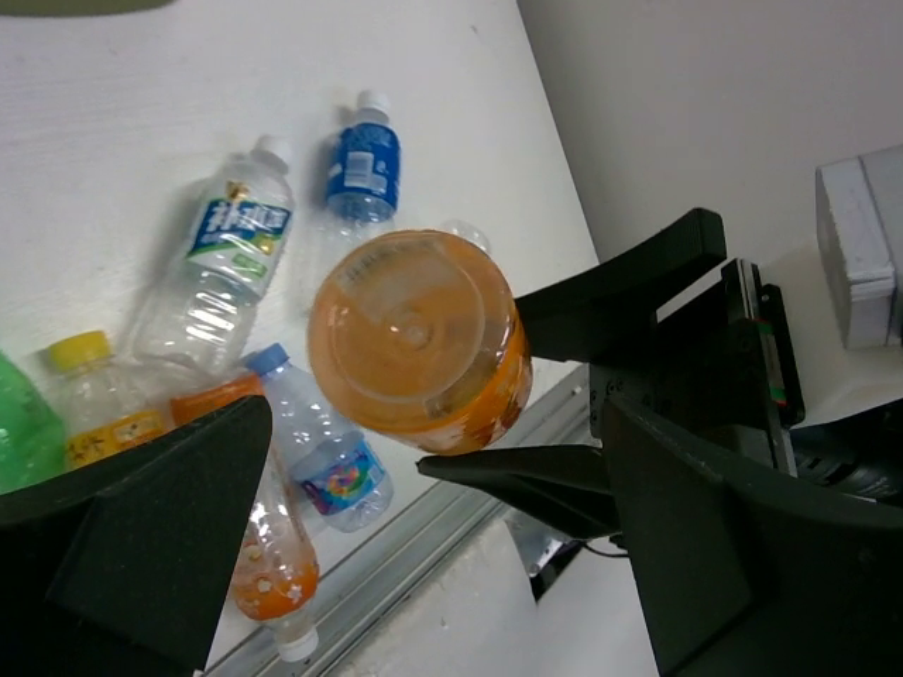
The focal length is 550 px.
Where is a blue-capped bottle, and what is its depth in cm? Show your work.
Pixel: (328, 457)
Opposite edges: (248, 358), (377, 518)
Span in pixels = √((377 − 248)² + (518 − 358)²) = 206 px
Actual span ≈ 16.4 cm
Depth = focal length × actual span ÷ span in pixels = 550 × 16.4 ÷ 206 = 43.8 cm
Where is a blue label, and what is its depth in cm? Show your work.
Pixel: (364, 168)
Opposite edges: (333, 157), (399, 169)
Span in pixels = √((399 − 333)² + (169 − 157)²) = 67 px
Actual span ≈ 6.0 cm
Depth = focal length × actual span ÷ span in pixels = 550 × 6.0 ÷ 67 = 49.3 cm
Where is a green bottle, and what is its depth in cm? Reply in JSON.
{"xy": [33, 437], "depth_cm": 32.0}
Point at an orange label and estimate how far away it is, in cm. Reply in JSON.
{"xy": [92, 444], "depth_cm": 33.3}
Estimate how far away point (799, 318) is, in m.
0.18
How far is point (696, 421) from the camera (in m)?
0.20
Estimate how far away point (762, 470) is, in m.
0.09
